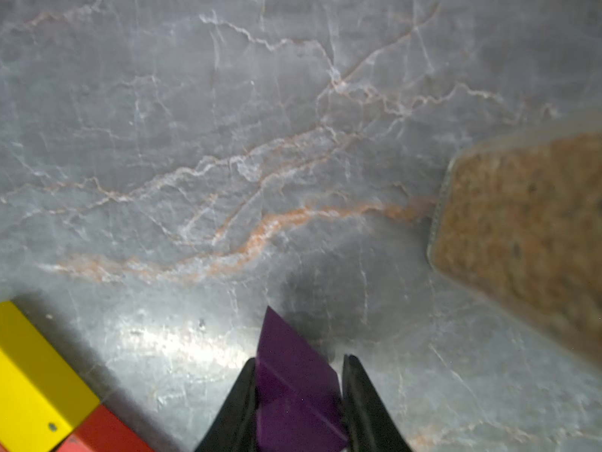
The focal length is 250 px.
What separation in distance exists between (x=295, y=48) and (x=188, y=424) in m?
0.161

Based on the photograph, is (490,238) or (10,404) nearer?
(490,238)

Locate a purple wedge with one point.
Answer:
(291, 375)

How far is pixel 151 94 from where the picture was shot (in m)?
0.102

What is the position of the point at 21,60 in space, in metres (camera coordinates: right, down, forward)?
(-0.114, -0.063, 0.103)

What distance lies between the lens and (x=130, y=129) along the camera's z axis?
104mm

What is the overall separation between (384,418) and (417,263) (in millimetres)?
59

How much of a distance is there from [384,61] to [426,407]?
0.454 ft

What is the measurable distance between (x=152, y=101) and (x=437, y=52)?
0.373 feet

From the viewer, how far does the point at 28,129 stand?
4.17 inches

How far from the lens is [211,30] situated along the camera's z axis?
9.8 centimetres

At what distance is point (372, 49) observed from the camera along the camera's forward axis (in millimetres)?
97

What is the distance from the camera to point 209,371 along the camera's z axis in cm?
11.6

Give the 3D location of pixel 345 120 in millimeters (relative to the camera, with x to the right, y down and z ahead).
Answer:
(18, -39, 101)

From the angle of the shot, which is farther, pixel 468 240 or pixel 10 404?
pixel 10 404

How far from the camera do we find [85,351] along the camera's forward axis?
11.7cm

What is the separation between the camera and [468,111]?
0.098 m
